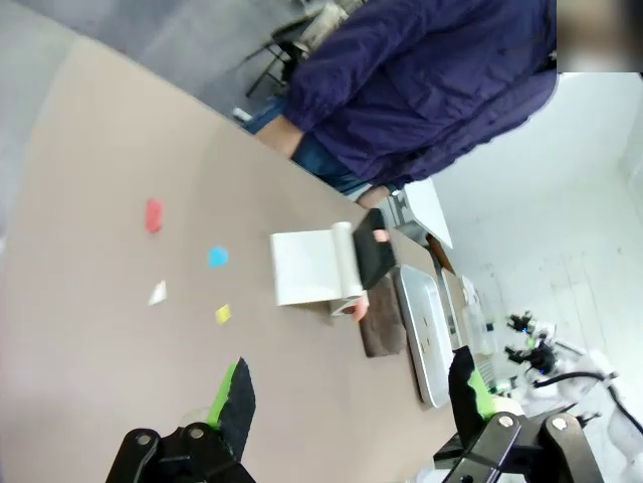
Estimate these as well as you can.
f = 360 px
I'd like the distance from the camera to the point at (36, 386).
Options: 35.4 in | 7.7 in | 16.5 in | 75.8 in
7.7 in
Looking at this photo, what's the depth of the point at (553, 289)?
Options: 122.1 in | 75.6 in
122.1 in
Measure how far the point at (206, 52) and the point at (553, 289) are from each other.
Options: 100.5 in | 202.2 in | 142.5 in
142.5 in
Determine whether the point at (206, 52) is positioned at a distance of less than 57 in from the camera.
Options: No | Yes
No
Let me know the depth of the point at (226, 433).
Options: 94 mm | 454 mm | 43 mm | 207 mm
94 mm
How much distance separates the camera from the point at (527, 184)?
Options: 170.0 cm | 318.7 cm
318.7 cm
